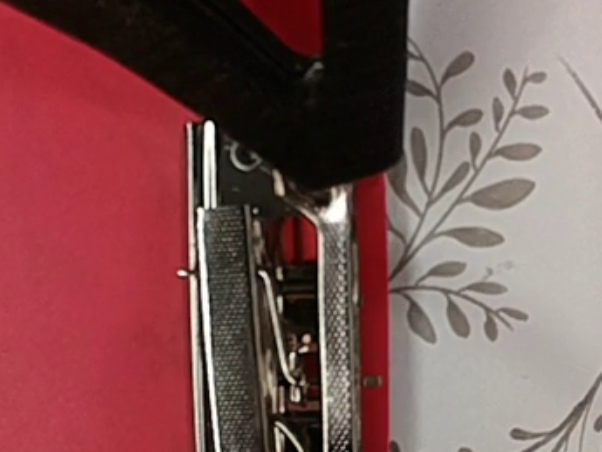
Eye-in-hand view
what is distance of the clip @ (269,391) to the camera
No need to be exact.
Answer:
approx. 9 cm
What's the camera's distance to the spot at (163,226)? No need to be exact.
Answer:
approx. 10 cm
How far back from the lens is the spot at (280,154)? No need to be exact.
Answer:
approx. 8 cm
depth from camera for the spot at (264,262)
No need to be exact.
Answer:
approx. 9 cm
Distance of the spot at (21,421) from the lens? No need to be exact.
Answer:
approx. 10 cm
